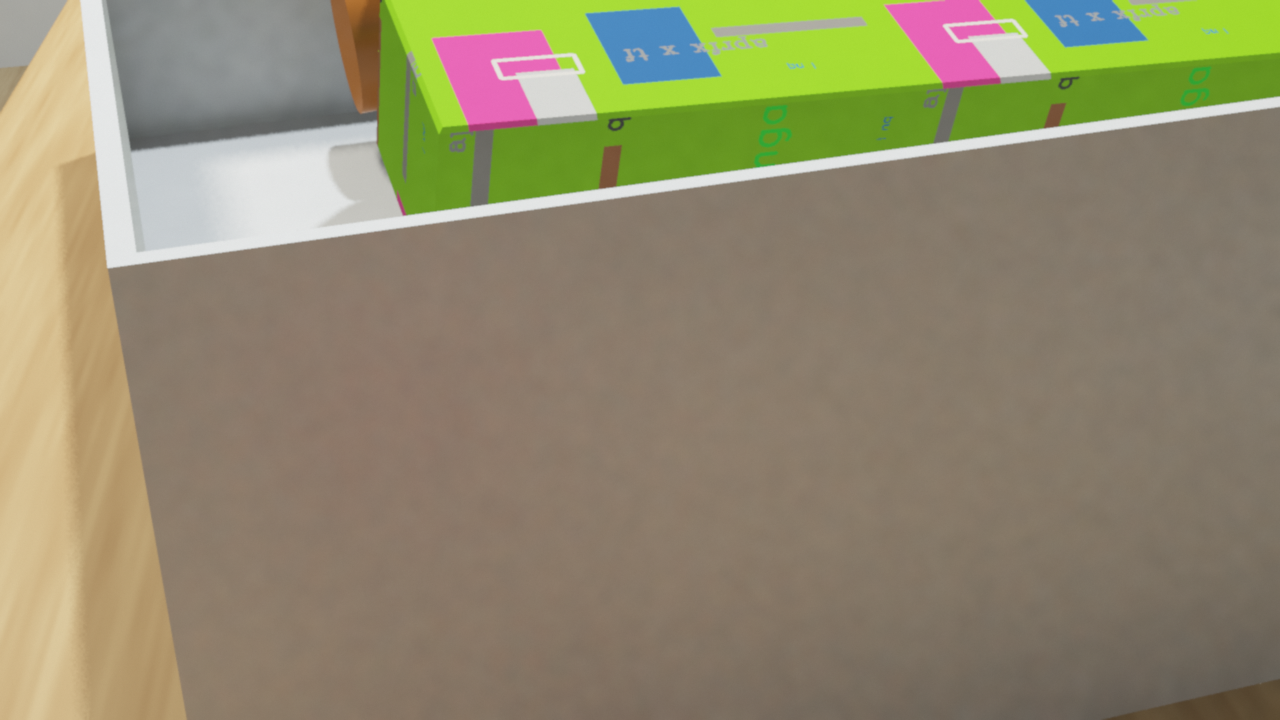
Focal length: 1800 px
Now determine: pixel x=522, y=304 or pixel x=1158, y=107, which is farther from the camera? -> Pixel x=1158, y=107
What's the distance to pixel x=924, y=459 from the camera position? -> Approx. 30.3 centimetres
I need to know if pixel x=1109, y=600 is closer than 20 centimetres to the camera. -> No
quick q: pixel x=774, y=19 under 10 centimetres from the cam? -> No
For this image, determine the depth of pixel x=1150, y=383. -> Approx. 31.1 centimetres
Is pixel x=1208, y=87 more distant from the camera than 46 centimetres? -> No
